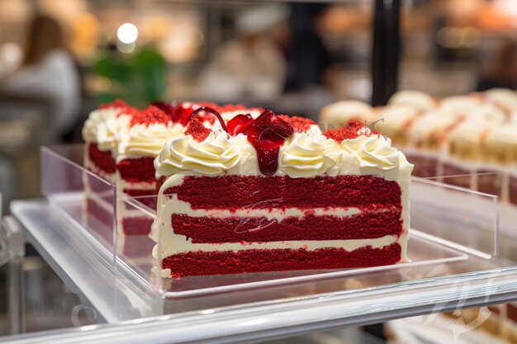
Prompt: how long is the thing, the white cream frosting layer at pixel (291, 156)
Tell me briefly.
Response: 0.122 m or so.

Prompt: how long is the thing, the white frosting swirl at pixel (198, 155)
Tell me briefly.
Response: 0.040 m, roughly.

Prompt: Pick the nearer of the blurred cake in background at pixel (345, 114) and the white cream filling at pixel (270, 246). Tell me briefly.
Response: Looks like the white cream filling.

